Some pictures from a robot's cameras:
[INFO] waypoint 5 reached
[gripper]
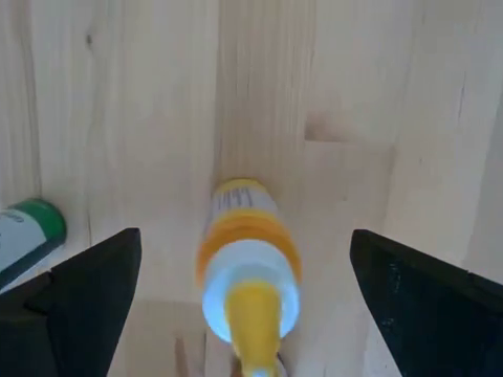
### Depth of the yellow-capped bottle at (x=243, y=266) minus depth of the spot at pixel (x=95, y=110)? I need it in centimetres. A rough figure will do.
-8 cm.

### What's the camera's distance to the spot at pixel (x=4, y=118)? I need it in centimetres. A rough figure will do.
17 cm.

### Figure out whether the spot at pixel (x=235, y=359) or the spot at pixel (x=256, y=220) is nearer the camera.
The spot at pixel (x=256, y=220).

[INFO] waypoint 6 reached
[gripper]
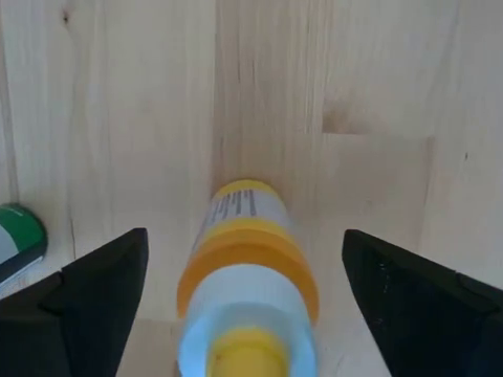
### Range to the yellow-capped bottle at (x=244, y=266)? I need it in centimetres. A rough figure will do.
7 cm.

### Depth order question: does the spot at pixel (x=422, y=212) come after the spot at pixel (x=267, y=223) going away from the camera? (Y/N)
Y.

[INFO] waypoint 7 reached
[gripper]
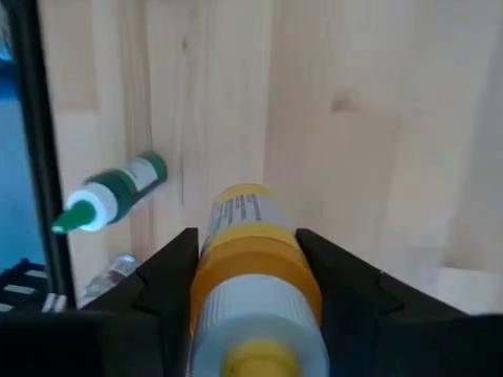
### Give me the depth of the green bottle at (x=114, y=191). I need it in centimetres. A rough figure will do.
21 cm.

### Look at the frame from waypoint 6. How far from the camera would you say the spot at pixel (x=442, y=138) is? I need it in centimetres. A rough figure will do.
15 cm.

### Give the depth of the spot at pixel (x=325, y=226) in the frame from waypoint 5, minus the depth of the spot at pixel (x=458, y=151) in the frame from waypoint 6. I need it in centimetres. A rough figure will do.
4 cm.

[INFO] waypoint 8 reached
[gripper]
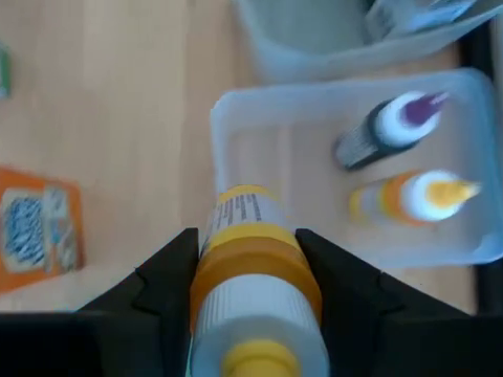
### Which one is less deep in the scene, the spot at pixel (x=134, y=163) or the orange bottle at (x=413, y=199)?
The orange bottle at (x=413, y=199).

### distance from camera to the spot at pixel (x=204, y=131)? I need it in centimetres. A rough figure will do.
29 cm.

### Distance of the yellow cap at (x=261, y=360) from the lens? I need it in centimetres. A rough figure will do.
6 cm.

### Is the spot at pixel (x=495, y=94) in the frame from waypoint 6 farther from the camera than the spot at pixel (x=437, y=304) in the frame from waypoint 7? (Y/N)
Y.

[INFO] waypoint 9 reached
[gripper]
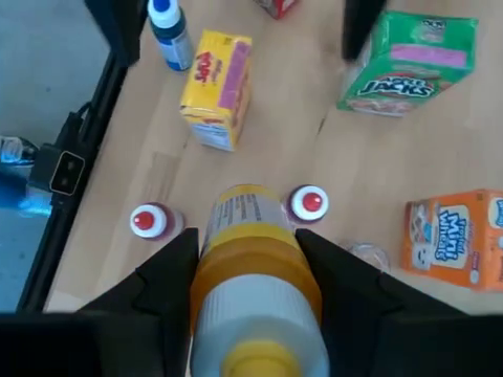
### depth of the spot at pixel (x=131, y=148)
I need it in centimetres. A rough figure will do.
38 cm.

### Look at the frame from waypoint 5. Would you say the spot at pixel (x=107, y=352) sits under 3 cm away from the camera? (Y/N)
N.

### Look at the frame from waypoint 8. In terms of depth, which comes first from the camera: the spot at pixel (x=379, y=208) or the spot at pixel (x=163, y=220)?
The spot at pixel (x=379, y=208).

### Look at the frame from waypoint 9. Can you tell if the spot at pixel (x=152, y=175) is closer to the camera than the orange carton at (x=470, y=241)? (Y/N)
N.

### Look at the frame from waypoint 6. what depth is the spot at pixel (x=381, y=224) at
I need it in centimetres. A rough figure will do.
16 cm.

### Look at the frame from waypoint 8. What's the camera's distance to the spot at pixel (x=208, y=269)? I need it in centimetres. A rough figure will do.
8 cm.

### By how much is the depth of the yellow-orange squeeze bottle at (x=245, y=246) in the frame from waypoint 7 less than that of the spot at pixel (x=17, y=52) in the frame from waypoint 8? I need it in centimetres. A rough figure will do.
21 cm.

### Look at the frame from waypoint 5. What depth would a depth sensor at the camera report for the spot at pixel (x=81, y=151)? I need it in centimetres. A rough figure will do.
17 cm.

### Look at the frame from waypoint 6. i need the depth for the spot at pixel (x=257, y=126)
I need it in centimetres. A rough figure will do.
15 cm.

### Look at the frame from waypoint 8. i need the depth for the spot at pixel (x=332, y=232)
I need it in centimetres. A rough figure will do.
29 cm.

